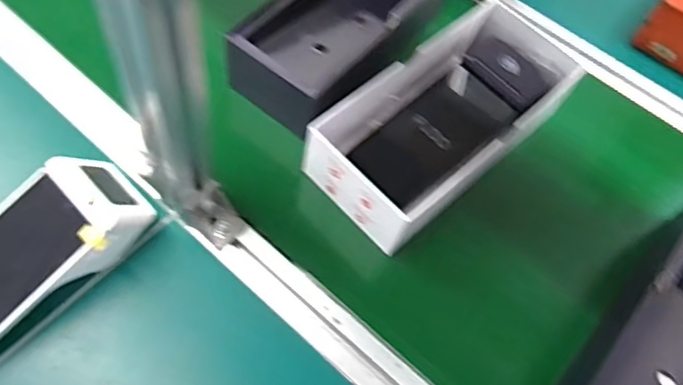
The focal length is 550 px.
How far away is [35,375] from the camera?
40.9cm

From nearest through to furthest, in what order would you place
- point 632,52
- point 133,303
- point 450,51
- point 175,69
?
point 175,69
point 133,303
point 450,51
point 632,52

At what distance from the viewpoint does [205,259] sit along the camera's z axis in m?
0.479

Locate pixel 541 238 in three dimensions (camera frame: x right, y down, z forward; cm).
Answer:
(19.6, 4.6, 56.6)

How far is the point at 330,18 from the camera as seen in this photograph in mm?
599

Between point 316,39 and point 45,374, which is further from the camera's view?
point 316,39

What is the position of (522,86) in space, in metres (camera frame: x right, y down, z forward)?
(0.176, -0.104, 0.558)

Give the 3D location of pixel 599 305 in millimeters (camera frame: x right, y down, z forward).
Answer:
(229, 101, 516)

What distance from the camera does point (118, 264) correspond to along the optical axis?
46.2 cm

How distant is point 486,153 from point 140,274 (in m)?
0.318

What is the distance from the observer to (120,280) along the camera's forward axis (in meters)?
0.459

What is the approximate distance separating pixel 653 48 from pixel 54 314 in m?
0.690

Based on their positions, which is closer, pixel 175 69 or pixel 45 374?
pixel 175 69

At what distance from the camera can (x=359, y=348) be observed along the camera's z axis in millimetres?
457

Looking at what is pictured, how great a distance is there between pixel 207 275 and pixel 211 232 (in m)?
0.039

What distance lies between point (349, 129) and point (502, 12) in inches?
8.29

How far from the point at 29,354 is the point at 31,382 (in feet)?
0.074

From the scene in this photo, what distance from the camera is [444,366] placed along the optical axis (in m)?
0.494

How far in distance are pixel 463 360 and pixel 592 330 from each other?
0.379ft

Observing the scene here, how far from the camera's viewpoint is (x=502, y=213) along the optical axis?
0.578 m

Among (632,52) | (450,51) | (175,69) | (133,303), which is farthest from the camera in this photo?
(632,52)

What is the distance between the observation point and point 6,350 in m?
0.413
